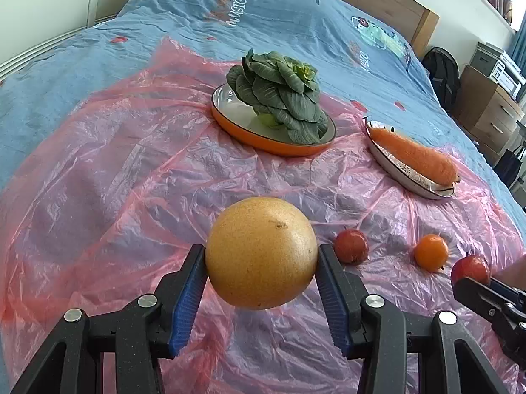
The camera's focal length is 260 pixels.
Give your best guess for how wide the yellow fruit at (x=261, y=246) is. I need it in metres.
~0.05 metres

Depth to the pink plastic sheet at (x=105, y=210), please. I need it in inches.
~6 inches

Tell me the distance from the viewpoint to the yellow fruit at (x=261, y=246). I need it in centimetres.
~10 centimetres

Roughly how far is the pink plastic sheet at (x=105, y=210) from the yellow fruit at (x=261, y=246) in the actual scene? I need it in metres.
~0.13 metres

